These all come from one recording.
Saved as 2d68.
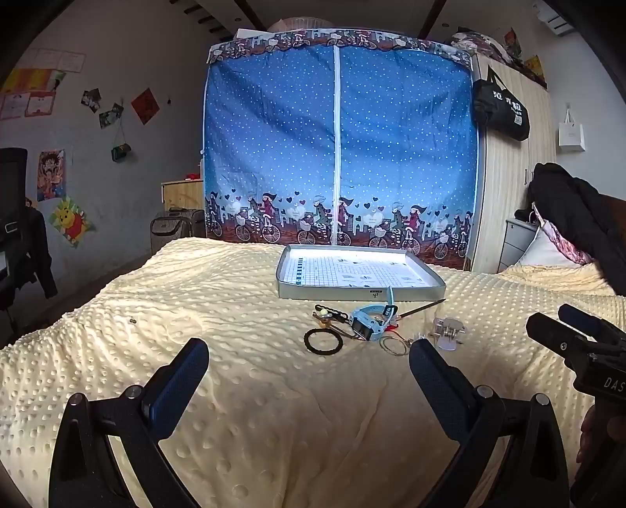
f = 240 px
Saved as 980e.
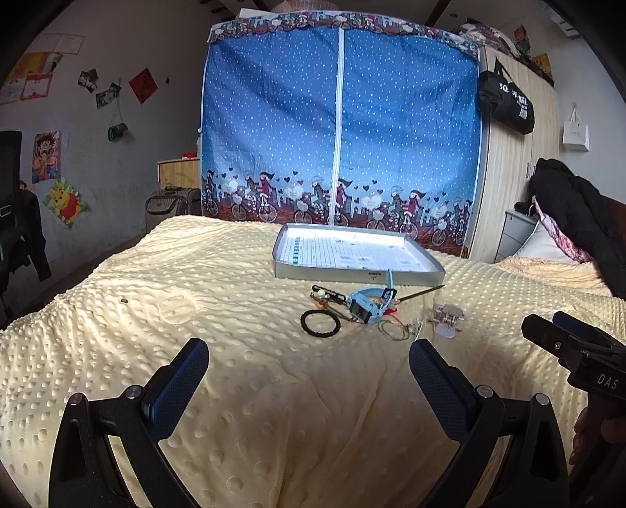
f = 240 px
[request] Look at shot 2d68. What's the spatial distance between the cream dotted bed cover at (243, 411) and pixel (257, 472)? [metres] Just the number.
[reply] 0.060
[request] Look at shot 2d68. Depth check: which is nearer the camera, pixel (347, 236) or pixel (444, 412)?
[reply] pixel (444, 412)
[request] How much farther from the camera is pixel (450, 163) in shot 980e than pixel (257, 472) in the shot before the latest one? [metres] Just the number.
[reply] 0.838
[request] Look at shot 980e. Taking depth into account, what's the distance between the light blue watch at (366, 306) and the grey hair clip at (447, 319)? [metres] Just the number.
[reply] 0.148
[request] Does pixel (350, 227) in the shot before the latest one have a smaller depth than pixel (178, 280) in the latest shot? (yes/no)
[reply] No.
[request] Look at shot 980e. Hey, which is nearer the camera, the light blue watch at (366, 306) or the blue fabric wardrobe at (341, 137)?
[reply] light blue watch
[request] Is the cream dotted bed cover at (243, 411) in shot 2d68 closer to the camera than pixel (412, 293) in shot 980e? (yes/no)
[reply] Yes.
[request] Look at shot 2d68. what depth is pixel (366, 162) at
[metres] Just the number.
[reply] 1.044
